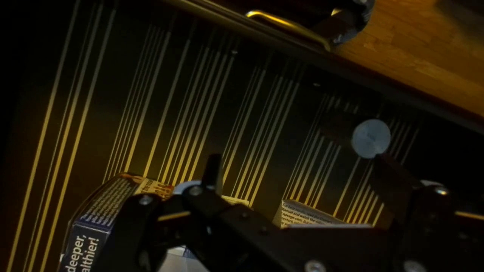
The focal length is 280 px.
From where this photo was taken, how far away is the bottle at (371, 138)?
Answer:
Around 28.8 centimeters
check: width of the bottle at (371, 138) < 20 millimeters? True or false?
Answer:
False
